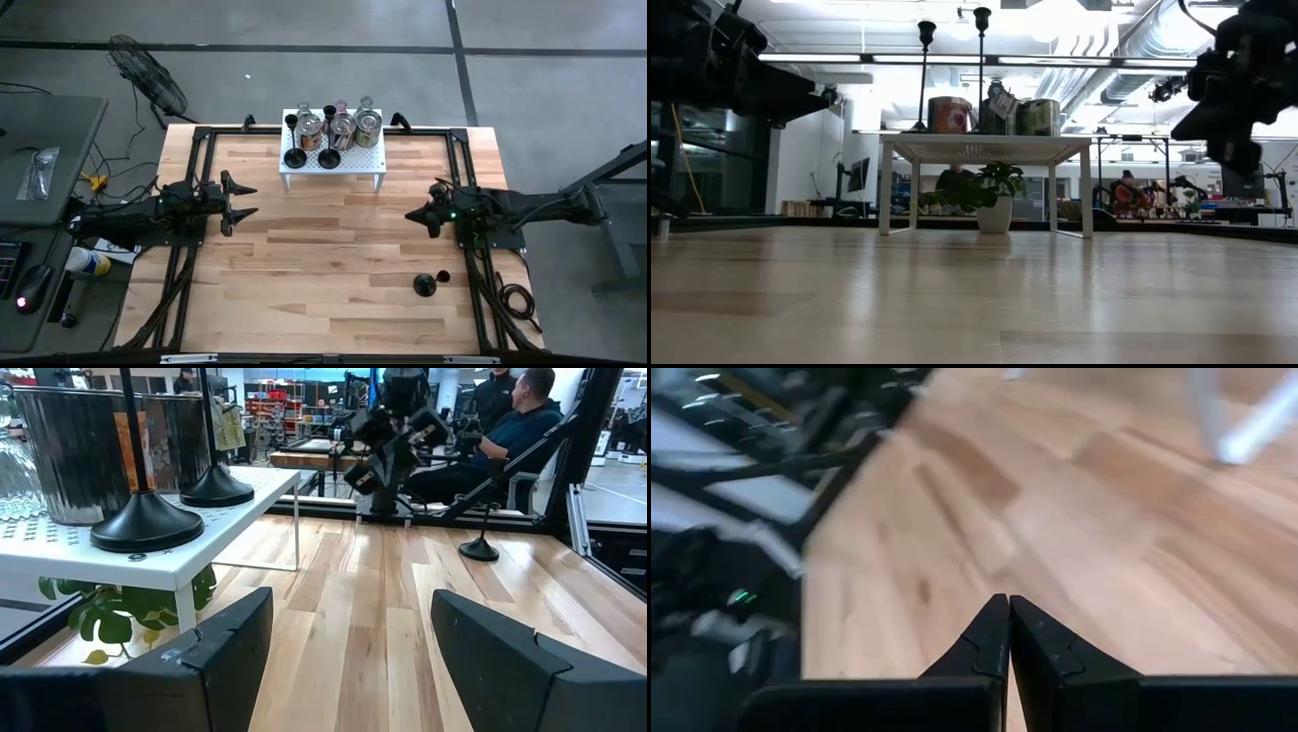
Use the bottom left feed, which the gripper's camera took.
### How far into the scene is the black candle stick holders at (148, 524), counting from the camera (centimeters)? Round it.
I'd estimate 22 cm.

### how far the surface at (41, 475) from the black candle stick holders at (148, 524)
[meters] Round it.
The distance is about 0.10 m.

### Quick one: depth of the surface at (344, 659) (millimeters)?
Roughly 353 mm from the viewpoint.

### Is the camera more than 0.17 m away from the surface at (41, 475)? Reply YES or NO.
YES.

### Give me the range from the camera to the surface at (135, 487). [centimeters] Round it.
Its depth is about 25 cm.

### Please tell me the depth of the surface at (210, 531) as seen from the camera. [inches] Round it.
The surface at (210, 531) sits about 10 in away.

